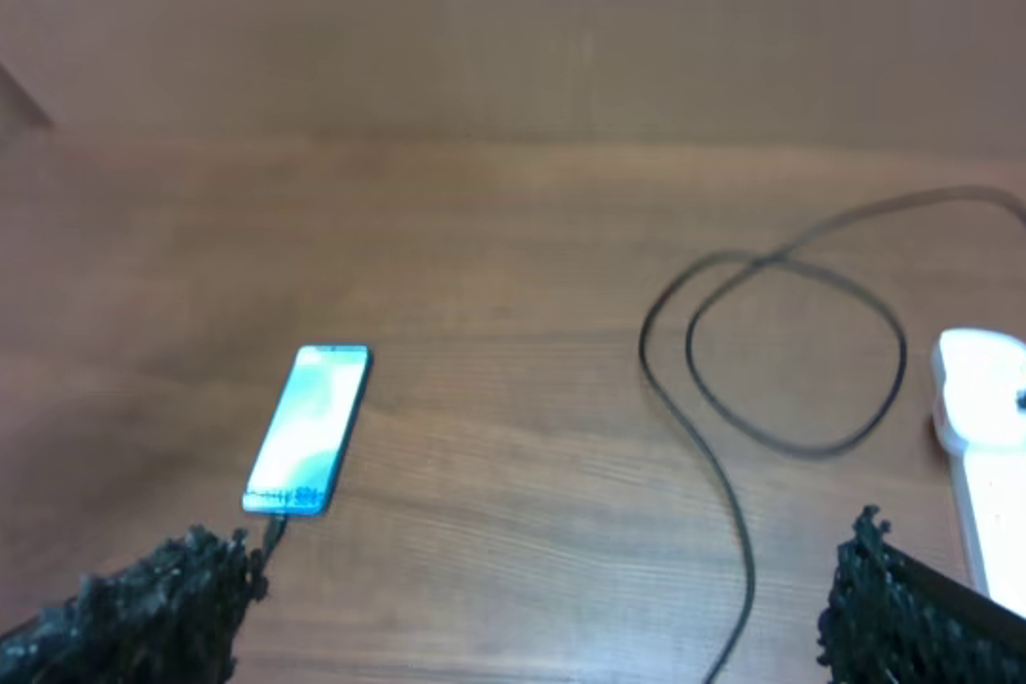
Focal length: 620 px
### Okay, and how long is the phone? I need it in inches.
In real life, the phone is about 6.3 inches long.

